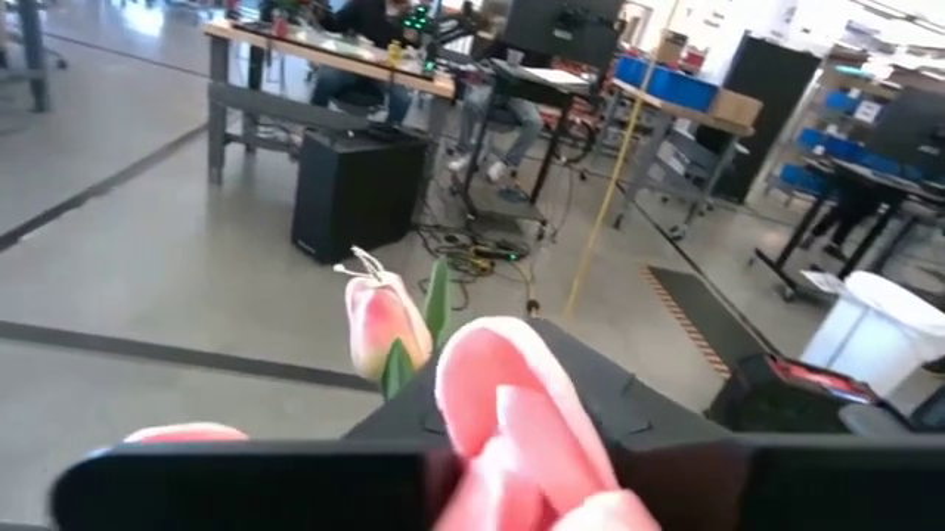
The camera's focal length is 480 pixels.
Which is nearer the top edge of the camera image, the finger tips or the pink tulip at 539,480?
the finger tips
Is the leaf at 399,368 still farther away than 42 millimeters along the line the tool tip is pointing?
yep
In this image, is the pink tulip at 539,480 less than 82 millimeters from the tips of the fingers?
yep
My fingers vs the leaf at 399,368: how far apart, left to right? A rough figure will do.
left by 4 centimeters
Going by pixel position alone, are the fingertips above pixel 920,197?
nope
